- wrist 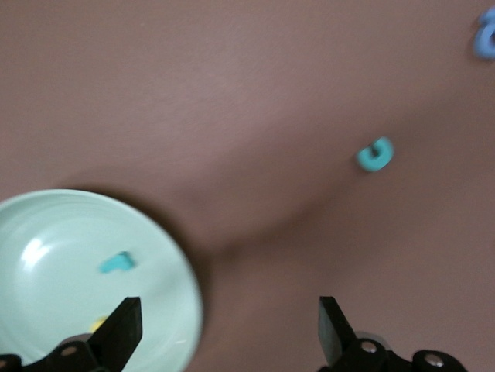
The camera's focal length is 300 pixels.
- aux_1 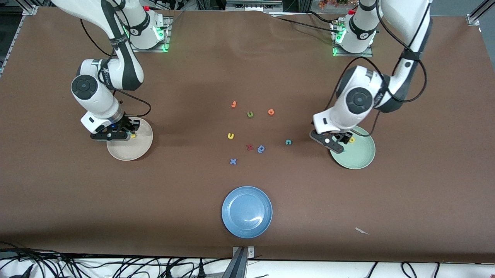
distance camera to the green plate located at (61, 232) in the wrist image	24.7 cm
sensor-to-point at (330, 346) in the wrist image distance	12.6 cm
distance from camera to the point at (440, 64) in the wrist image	23.2 cm
